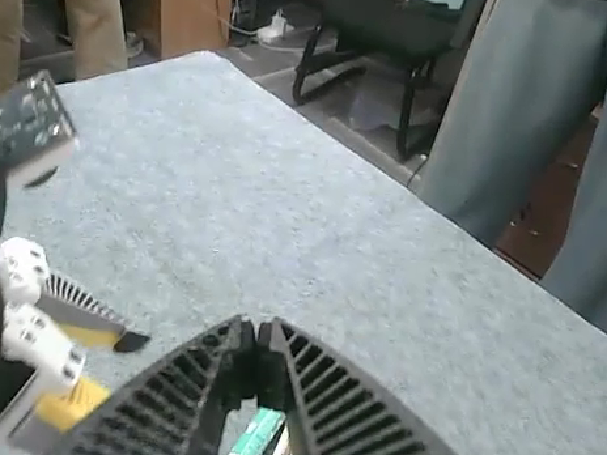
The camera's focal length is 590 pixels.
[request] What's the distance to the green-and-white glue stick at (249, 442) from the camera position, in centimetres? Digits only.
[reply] 41.8
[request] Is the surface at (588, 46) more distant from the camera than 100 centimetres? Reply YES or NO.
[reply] NO
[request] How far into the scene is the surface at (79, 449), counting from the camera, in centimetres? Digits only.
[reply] 8.7
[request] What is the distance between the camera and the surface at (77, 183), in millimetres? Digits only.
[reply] 613
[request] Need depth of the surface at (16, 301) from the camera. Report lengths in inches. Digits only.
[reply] 8.7
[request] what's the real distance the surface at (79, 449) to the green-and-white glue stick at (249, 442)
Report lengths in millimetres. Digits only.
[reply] 351
